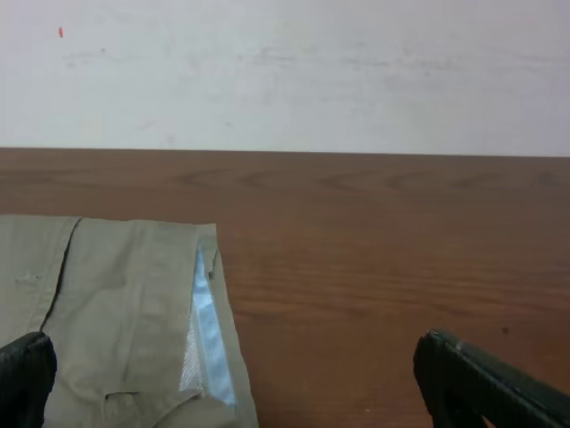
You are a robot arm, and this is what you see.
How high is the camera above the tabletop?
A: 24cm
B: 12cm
A: 24cm
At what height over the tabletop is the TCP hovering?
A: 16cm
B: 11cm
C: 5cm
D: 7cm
A: 16cm
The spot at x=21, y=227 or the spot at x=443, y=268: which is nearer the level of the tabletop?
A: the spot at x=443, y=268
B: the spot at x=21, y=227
A: the spot at x=443, y=268
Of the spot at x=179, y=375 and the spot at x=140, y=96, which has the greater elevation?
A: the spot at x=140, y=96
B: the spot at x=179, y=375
A: the spot at x=140, y=96
